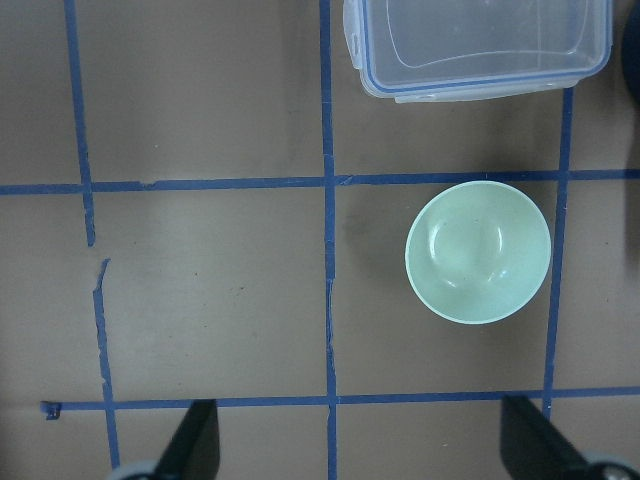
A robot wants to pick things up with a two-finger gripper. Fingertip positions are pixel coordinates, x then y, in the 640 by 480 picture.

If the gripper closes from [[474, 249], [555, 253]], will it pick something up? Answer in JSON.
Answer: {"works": true}

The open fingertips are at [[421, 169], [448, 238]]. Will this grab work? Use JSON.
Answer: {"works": true}

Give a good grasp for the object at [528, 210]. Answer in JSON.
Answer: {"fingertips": [[478, 232], [513, 179]]}

